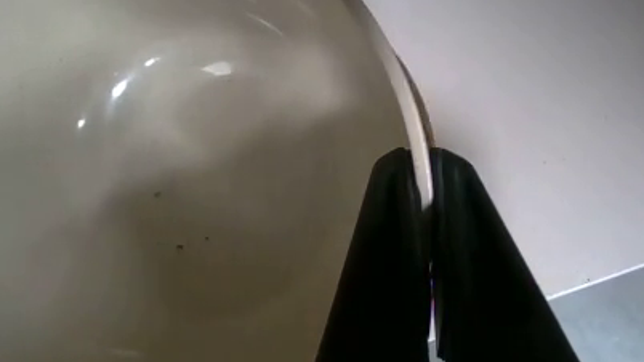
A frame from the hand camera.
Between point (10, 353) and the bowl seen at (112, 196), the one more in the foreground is point (10, 353).
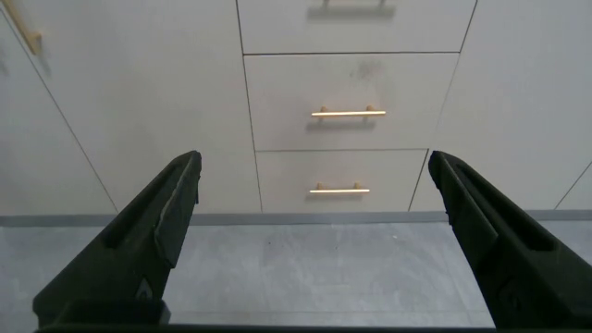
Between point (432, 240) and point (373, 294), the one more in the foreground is point (373, 294).
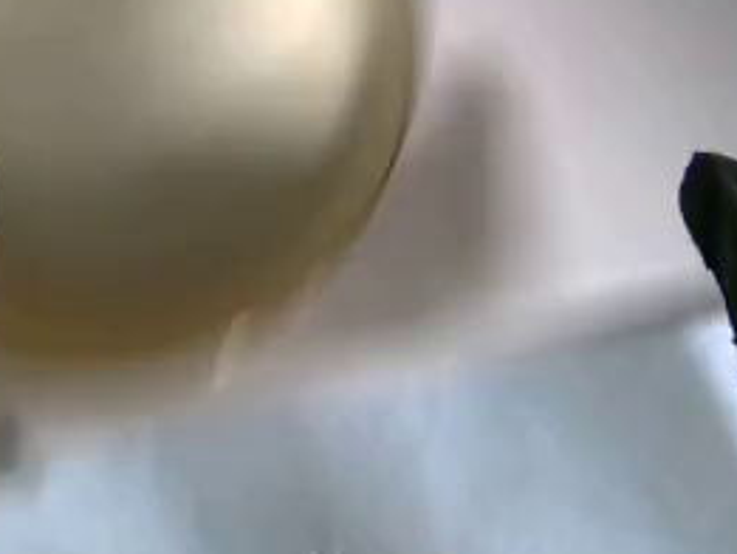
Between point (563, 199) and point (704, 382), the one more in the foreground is point (563, 199).
